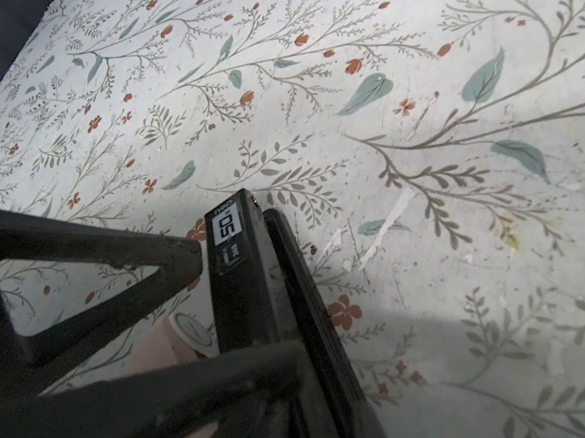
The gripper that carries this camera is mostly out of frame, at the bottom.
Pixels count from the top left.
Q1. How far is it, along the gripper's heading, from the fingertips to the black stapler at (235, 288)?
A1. 0.052 meters.

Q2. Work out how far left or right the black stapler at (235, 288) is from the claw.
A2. Left 0.030 meters.

